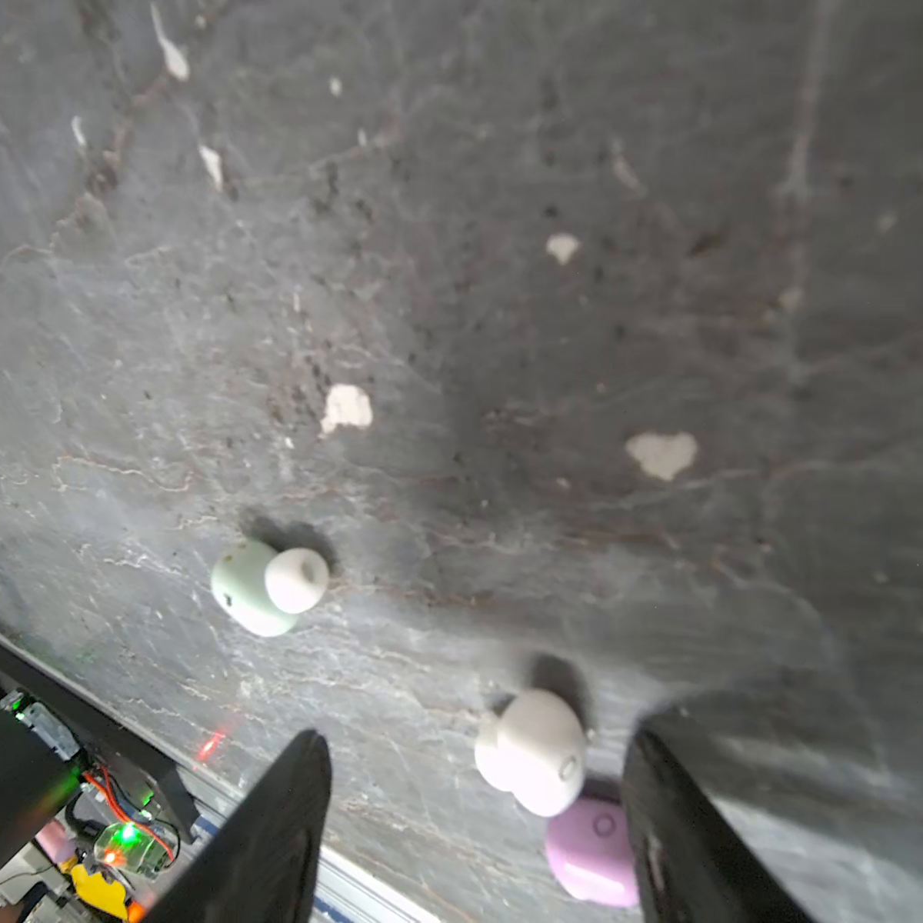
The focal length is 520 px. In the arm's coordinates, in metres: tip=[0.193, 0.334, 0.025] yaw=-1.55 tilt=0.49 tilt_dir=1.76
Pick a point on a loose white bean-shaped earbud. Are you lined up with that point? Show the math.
Loose white bean-shaped earbud: at (531, 751)
Spot straight below the gripper: (508, 692)
Gap right in the picture ≈ 0.010 m
Gap up in the picture ≈ 0.005 m (as if seen from straight overhead; perspective puts the point's pixel below the landing spot)
Picture right, in the arm's axes = (cos(yaw), sin(yaw)) = (cos(-1.55), sin(-1.55)) = (0.021, -1.000)
Picture up, in the arm's axes = (-sin(yaw), cos(yaw)) = (1.000, 0.021)
Move = gap right × picture right + gap up × picture up = 0.010 × (0.021, -1.000) + 0.005 × (1.000, 0.021) = (0.005, -0.010) m
New position = tip + move = (0.193, 0.334) + (0.005, -0.010) = (0.198, 0.324) m
Length of the move = √(0.005² + (-0.010)²) = 0.011 m
Lined up (within 0.02 m)? 0.011 < 0.02, so yes
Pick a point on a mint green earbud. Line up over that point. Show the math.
Mint green earbud: at (253, 587)
Spot straight below the gripper: (508, 692)
Gap right in the picture ≈ -0.052 m
Gap up in the picture ≈ 0.015 m
Picture right, in the arm's axes = (cos(yaw), sin(yaw)) = (cos(-1.55), sin(-1.55)) = (0.021, -1.000)
Picture up, in the arm's axes = (-sin(yaw), cos(yaw)) = (1.000, 0.021)
Move = gap right × picture right + gap up × picture up = -0.052 × (0.021, -1.000) + 0.015 × (1.000, 0.021) = (0.014, 0.052) m
New position = tip + move = (0.193, 0.334) + (0.014, 0.052) = (0.207, 0.386) m
Length of the move = √(0.014² + 0.052²) = 0.054 m
Lined up before moving (within 0.02 m)? 0.054 ≥ 0.02, so no
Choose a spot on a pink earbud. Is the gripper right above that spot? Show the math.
Pink earbud: at (591, 856)
Spot straight below the gripper: (508, 692)
Gap right in the picture ≈ 0.024 m
Gap up in the picture ≈ -0.019 m
Picture right, in the arm's axes = (cos(yaw), sin(yaw)) = (cos(-1.55), sin(-1.55)) = (0.021, -1.000)
Picture up, in the arm's axes = (-sin(yaw), cos(yaw)) = (1.000, 0.021)
Move = gap right × picture right + gap up × picture up = 0.024 × (0.021, -1.000) + (-0.019) × (1.000, 0.021) = (-0.018, -0.024) m
New position = tip + move = (0.193, 0.334) + (-0.018, -0.024) = (0.175, 0.310) m
Length of the move = √((-0.018)² + (-0.024)²) = 0.030 m
Lined up (within 0.02 m)? 0.030 ≥ 0.02, so no
